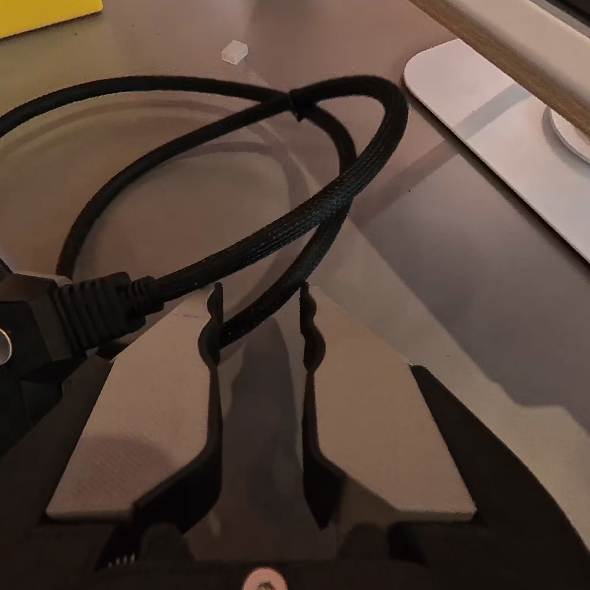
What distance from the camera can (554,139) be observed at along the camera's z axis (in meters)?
0.243

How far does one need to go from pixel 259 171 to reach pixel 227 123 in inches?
1.22

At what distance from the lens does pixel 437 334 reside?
0.602 feet

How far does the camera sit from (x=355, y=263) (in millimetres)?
200

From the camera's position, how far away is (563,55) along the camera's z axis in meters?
0.129

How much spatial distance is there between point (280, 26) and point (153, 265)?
0.211m

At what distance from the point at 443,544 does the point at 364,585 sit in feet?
0.054

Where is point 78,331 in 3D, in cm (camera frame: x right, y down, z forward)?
(-6.7, 1.2, 11.6)

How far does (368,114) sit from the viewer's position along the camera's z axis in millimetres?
253

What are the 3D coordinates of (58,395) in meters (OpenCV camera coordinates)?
(-0.082, 0.035, 0.127)

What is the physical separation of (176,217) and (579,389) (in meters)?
0.203

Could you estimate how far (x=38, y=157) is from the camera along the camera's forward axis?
224mm

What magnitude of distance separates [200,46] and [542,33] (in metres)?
0.224

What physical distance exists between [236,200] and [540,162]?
0.552 ft

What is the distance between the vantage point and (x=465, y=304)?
19.2 cm

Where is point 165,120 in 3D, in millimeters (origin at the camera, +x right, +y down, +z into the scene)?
(-80, -105, 243)

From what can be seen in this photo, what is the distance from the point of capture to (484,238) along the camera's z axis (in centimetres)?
21.1

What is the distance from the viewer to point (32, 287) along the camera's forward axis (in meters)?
0.114
